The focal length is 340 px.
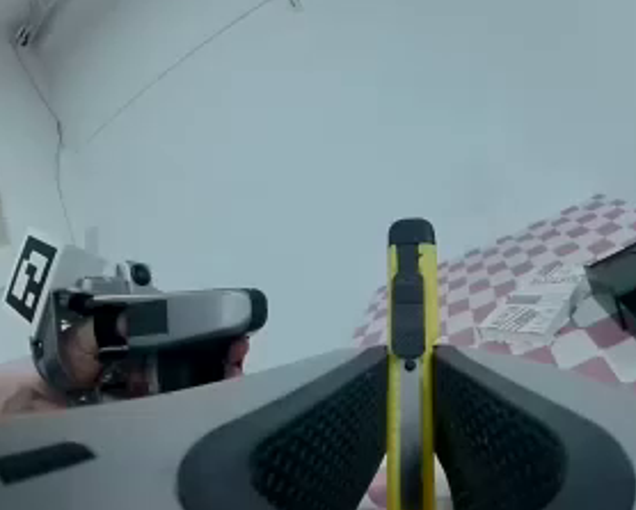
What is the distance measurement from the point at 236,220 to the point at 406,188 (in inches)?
31.44

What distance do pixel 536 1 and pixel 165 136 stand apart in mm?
1820

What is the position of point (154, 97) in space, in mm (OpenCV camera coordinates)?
(-881, -764, 1668)

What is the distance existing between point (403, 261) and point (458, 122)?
126.1 cm

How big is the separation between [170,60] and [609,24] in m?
2.04

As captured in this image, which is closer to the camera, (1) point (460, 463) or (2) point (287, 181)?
(1) point (460, 463)

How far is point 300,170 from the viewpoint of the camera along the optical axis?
4.779 feet

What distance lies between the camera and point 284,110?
1415 millimetres

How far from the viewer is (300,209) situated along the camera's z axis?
1.50m

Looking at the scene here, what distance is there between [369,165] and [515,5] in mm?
887

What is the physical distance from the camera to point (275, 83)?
1399 mm

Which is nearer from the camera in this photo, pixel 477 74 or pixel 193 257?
pixel 477 74

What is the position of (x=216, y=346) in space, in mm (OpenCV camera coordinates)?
(-66, 59, 233)

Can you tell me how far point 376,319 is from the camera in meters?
1.15

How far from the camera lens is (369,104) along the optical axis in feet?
4.18

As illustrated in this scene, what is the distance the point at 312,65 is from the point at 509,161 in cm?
90.5

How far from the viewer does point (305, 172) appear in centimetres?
145.1

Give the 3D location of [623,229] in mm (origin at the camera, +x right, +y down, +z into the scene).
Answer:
(800, -30, 693)

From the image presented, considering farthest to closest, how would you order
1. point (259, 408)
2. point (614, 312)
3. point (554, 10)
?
point (554, 10), point (614, 312), point (259, 408)

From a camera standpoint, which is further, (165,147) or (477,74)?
(165,147)

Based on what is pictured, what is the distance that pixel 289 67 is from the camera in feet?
4.45

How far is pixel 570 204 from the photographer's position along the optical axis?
1089 mm

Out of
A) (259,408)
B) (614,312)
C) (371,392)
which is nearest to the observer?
(259,408)
